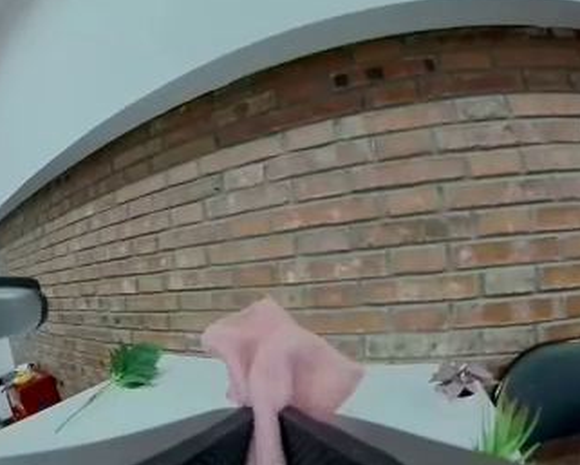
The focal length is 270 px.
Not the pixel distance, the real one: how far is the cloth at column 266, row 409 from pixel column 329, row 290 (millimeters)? 491 millimeters.
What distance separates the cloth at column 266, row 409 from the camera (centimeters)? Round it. 10 centimeters.
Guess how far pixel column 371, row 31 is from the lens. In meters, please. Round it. 0.49 meters.
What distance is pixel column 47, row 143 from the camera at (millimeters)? 754 millimeters.
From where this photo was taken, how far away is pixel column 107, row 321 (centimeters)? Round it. 82 centimeters.
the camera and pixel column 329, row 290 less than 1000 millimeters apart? Yes.
